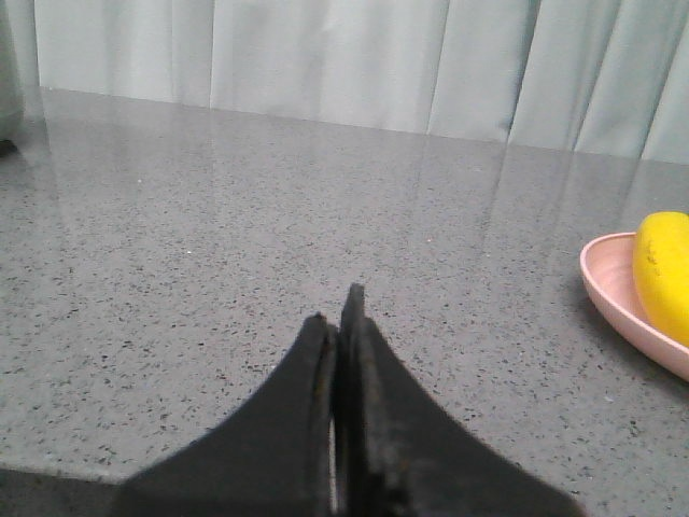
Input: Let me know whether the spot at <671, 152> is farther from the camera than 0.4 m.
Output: yes
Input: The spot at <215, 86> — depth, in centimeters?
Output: 77.6
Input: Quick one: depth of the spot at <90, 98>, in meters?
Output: 0.766
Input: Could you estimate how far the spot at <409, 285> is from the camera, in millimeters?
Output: 331
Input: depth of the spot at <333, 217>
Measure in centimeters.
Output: 42.9
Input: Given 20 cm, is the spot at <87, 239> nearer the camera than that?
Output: no
